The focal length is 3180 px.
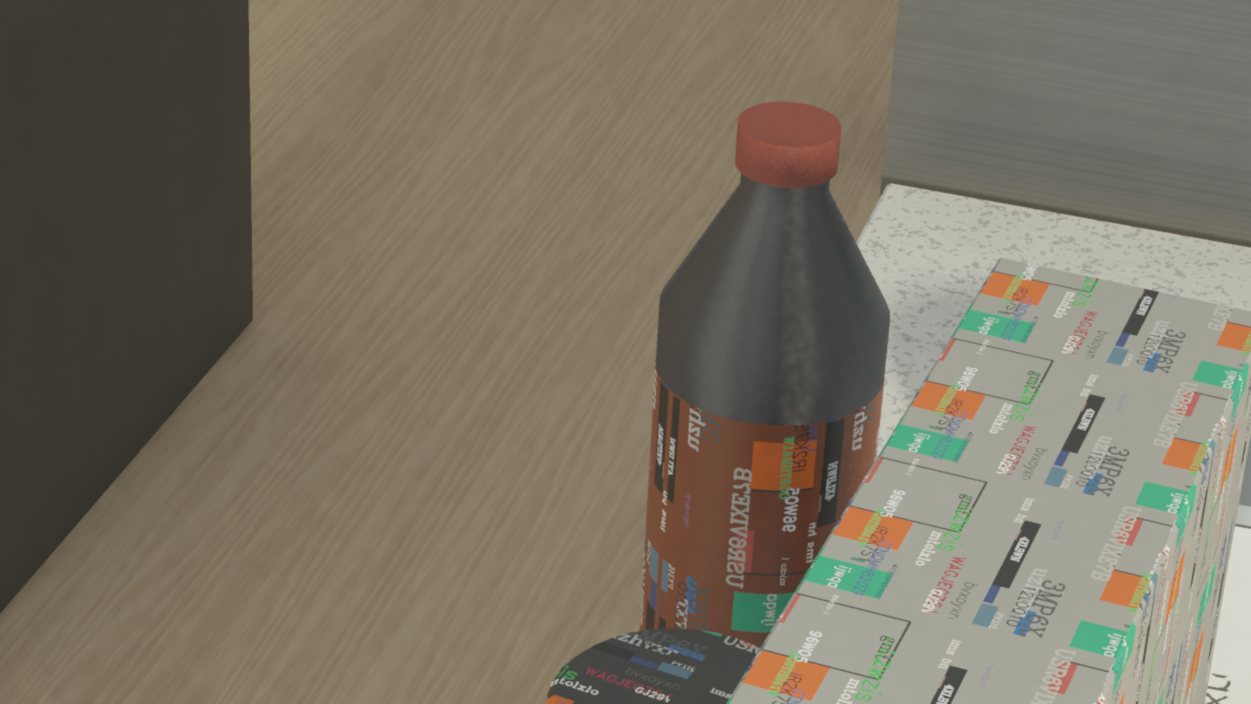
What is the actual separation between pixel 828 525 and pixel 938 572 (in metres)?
0.379

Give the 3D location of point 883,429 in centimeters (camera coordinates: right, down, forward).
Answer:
(9.4, 2.8, 115.9)

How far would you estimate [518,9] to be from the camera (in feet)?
10.746

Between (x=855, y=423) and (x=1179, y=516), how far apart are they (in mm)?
348

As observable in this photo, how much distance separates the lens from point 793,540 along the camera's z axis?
948 mm

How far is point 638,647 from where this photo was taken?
2.696ft

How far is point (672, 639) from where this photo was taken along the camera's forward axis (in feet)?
2.709

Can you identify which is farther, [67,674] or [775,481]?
[67,674]

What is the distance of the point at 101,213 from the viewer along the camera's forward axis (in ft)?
7.663

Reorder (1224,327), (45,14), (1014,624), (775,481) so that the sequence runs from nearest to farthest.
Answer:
(1014,624), (1224,327), (775,481), (45,14)

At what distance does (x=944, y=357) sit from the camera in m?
0.639

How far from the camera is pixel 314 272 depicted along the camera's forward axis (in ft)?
9.085

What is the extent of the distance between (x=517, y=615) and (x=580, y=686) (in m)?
1.532

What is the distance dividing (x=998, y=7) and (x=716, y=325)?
44.5 centimetres

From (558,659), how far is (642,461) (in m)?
0.280

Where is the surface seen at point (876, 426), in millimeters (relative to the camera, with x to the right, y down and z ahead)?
(75, 22, 952)

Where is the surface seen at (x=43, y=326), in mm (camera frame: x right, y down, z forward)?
(-416, -18, 2274)

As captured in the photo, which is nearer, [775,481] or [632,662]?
[632,662]

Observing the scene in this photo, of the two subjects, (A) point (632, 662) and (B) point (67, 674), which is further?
(B) point (67, 674)

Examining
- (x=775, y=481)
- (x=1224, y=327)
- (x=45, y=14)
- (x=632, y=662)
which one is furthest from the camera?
(x=45, y=14)

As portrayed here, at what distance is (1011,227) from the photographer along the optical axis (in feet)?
4.274

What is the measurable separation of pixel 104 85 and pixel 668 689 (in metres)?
1.566

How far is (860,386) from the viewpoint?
932mm
